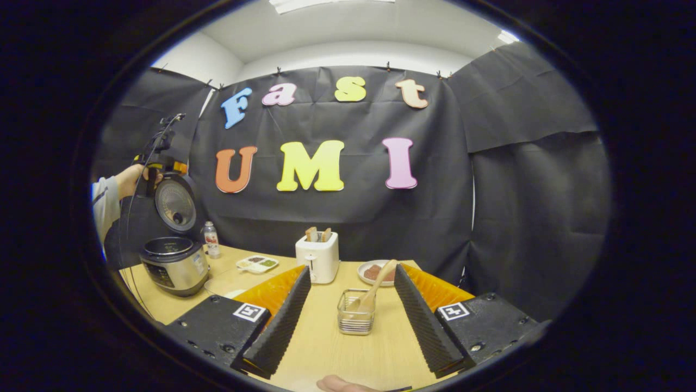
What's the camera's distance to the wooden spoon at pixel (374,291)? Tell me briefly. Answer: The depth is 33.1 cm.
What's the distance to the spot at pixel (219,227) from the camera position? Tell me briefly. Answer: The spot at pixel (219,227) sits about 86.6 cm away.
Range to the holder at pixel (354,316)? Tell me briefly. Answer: It's roughly 28.7 cm from the lens.
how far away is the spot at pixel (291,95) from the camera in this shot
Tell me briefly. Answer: About 91.0 cm from the camera.
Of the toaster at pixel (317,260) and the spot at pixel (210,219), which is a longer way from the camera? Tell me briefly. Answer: The spot at pixel (210,219) is the more distant one.
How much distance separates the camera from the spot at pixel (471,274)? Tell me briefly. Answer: It's roughly 75.9 cm from the lens.
